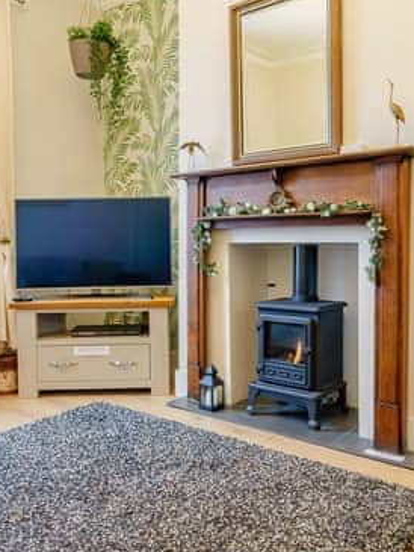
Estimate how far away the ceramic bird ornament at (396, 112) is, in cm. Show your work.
Edges: (388, 80), (400, 142)
Actual size ≈ 28.7 cm
Size in pixels = √((400 − 388)² + (142 − 80)²) = 63 px
Focal length ≈ 520 px
Depth = focal length × actual size / size in pixels = 520 × 28.7 / 63 = 236.9 cm
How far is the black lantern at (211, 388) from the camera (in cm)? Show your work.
Edges: (211, 364), (211, 411)
Actual size ≈ 27.3 cm
Size in pixels = 411 − 364 = 47 px
Depth = focal length × actual size / size in pixels = 520 × 27.3 / 47 = 302.0 cm
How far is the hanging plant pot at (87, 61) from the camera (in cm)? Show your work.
Edges: (87, 38), (87, 80)
Actual size ≈ 29.0 cm
Size in pixels = 80 − 38 = 42 px
Depth = focal length × actual size / size in pixels = 520 × 29.0 / 42 = 359.0 cm
